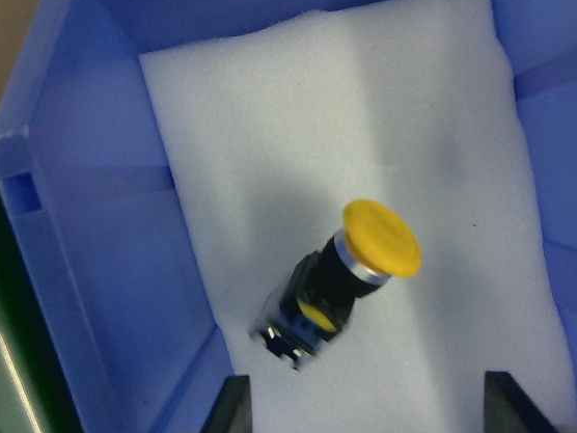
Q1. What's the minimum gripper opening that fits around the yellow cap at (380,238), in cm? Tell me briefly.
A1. The yellow cap at (380,238) has a width of 3.5 centimetres.

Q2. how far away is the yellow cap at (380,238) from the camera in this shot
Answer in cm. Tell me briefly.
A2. The depth of the yellow cap at (380,238) is 18.9 centimetres.

